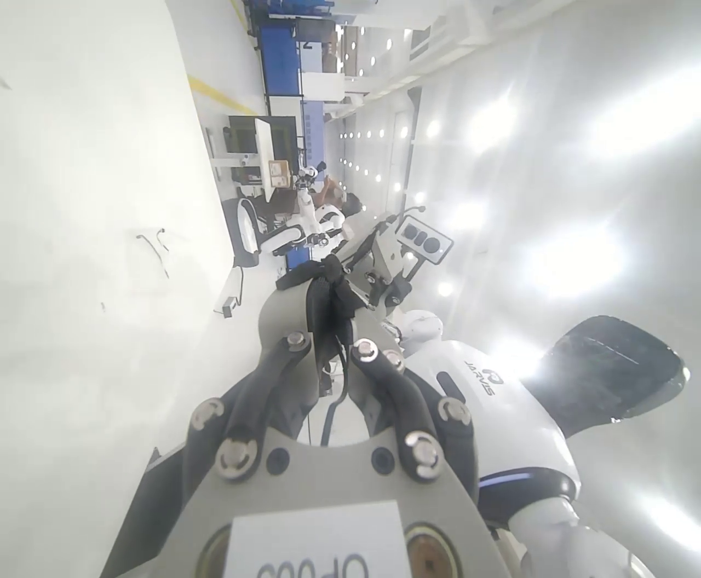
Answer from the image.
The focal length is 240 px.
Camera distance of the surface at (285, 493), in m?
0.05

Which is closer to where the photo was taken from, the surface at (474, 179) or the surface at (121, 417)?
surface at (121, 417)

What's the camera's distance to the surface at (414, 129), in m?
5.68

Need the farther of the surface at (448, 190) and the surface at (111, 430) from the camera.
surface at (448, 190)

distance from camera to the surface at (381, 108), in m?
6.26

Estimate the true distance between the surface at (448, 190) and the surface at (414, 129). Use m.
1.85

